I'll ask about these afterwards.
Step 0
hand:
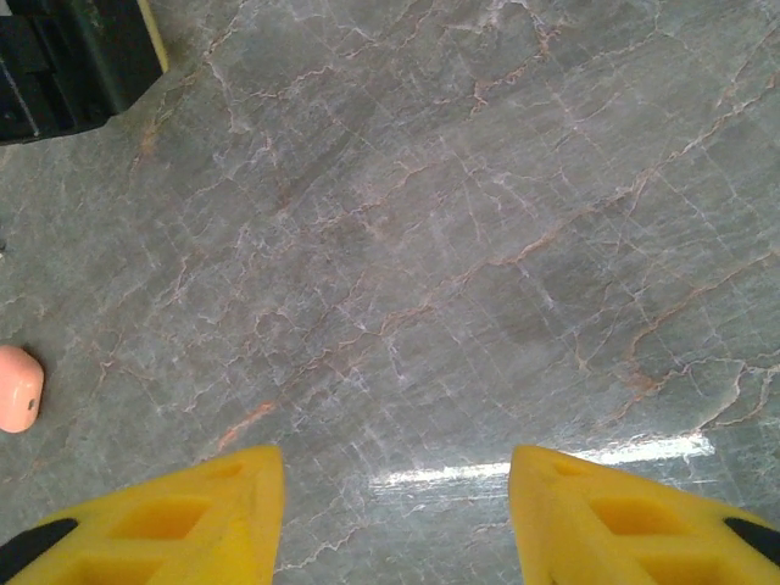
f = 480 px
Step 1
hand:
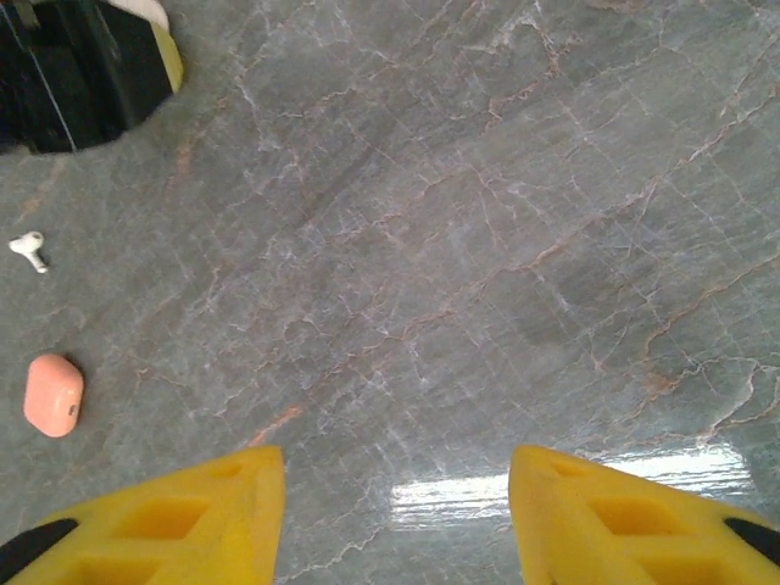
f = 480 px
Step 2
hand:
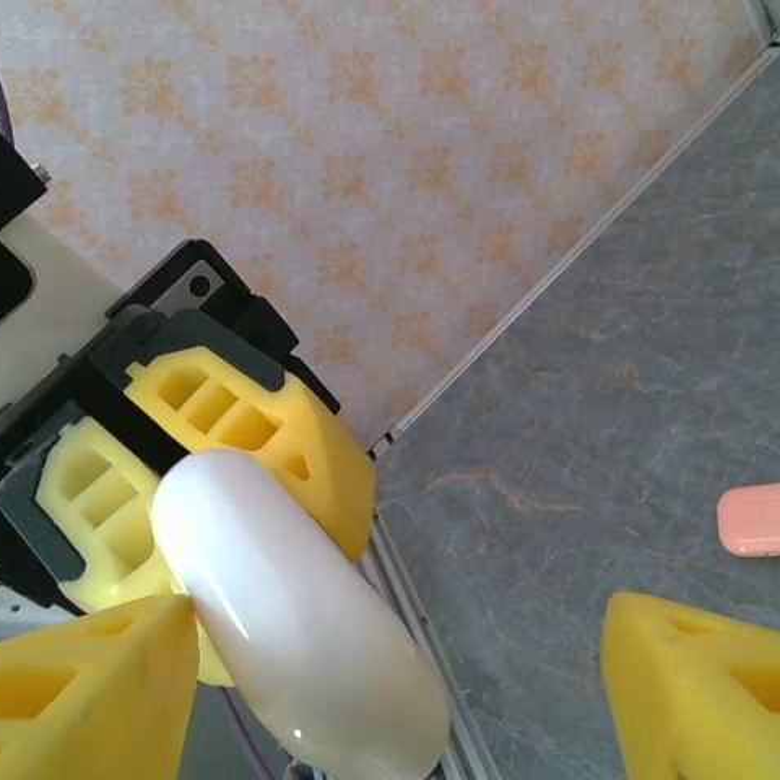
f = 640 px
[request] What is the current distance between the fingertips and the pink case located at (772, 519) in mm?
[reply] Approx. 369 millimetres
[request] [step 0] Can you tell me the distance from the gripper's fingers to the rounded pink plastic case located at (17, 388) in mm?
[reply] Approx. 352 millimetres
